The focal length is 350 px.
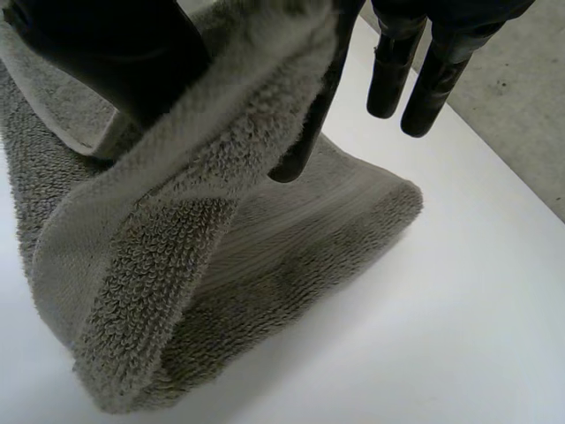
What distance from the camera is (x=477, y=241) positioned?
1.441ft

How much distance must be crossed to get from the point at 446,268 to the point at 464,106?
34.0cm

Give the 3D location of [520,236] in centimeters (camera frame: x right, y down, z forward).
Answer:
(33.1, 3.7, 47.3)

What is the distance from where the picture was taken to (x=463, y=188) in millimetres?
490

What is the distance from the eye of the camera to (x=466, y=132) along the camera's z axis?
0.58 metres

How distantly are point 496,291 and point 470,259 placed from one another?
0.05 metres

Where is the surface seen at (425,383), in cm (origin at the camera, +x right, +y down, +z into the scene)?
(13.6, 16.3, 32.2)

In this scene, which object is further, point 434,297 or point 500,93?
point 500,93

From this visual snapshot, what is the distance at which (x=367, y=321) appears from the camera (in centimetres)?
33.4

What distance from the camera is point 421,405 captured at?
0.31m

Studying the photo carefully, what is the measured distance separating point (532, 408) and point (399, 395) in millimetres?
151

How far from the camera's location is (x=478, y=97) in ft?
1.90

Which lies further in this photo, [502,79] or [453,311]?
[502,79]

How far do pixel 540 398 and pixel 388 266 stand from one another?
7.84 inches

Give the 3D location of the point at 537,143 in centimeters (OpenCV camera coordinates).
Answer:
(40.0, -10.2, 53.4)

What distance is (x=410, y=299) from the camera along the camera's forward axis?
1.189 ft

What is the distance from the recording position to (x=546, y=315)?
16.16 inches

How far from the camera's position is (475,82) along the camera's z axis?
576mm

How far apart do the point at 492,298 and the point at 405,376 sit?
0.523 feet

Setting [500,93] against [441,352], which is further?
[500,93]

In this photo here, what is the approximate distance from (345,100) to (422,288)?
0.28 metres
